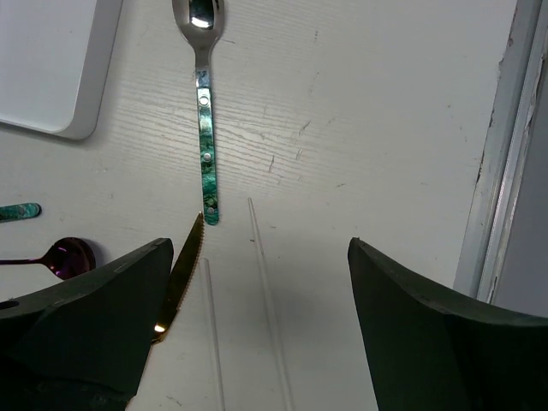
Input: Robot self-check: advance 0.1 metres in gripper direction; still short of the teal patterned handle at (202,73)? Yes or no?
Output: yes
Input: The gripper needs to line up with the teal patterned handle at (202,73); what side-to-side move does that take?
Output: 56 millimetres left, more or less.
